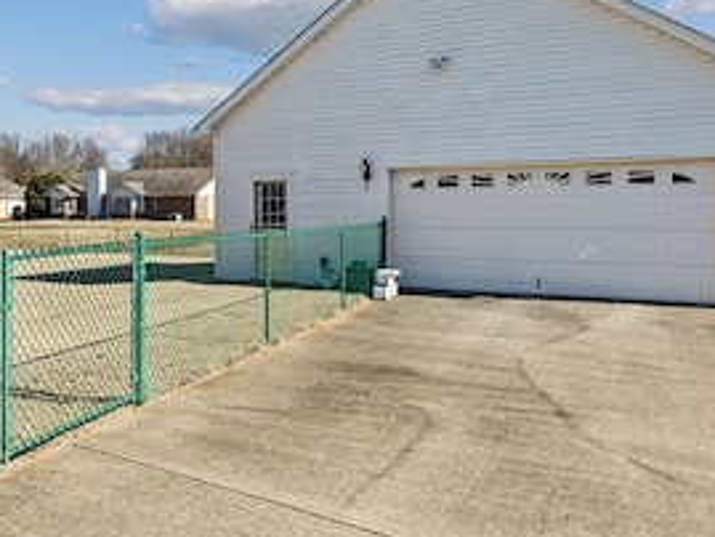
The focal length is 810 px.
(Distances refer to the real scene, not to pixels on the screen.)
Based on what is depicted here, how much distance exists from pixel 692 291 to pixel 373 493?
402 inches

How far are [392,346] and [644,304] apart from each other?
18.7ft

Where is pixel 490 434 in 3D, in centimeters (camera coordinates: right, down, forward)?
(92, 123, 645)

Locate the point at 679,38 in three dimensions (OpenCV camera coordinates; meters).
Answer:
(4.74, -3.55, 13.54)

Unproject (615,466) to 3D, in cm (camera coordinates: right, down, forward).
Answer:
(162, 129, 587)

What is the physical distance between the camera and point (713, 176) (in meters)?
13.7

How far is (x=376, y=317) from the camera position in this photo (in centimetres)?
1189

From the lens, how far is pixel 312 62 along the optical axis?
51.3ft

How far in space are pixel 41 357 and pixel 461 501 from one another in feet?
16.6

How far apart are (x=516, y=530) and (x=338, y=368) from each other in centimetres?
397

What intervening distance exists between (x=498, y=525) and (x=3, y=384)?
2947 millimetres

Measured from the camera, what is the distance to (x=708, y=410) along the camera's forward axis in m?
7.53

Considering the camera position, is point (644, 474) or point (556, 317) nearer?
point (644, 474)

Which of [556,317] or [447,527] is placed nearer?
[447,527]

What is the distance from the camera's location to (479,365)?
29.2 feet

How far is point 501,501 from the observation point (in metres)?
5.07

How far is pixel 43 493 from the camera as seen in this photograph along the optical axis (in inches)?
177

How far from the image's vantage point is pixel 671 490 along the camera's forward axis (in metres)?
5.47

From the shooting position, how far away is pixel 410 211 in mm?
15302

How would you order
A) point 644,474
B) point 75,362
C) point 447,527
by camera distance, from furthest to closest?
1. point 75,362
2. point 644,474
3. point 447,527

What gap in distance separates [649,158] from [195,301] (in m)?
7.52

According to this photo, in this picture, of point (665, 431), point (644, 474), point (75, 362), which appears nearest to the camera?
point (644, 474)

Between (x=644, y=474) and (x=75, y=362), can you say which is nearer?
(x=644, y=474)
